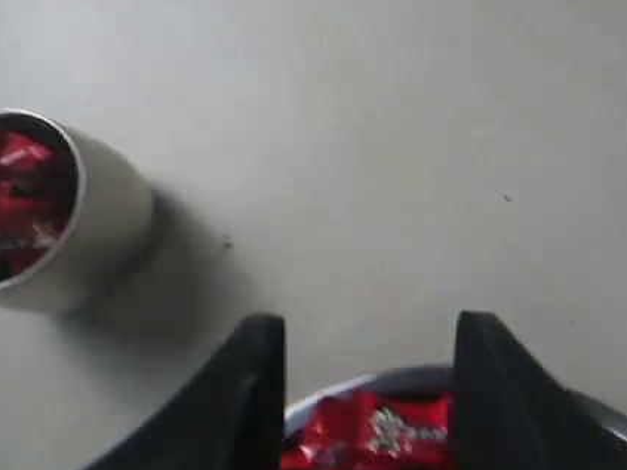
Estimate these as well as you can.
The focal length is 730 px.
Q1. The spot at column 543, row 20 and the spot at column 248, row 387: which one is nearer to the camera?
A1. The spot at column 248, row 387.

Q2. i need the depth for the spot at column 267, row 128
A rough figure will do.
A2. The spot at column 267, row 128 sits about 33 cm away.

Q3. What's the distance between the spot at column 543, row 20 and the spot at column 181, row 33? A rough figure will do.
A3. Roughly 17 cm.

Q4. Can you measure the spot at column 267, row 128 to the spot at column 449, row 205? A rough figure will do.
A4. 9 cm

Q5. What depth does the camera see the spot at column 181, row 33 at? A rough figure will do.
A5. That's 34 cm.

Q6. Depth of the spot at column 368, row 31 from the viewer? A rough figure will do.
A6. The depth is 32 cm.

